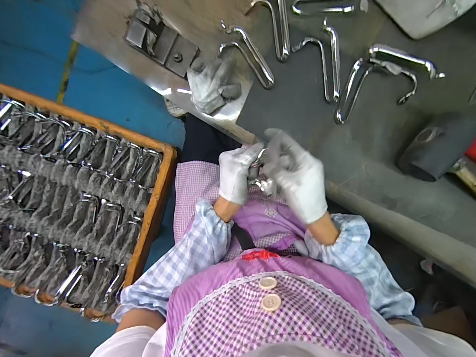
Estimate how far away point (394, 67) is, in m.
0.350
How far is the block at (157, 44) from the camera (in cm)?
35.5
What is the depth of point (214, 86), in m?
0.333
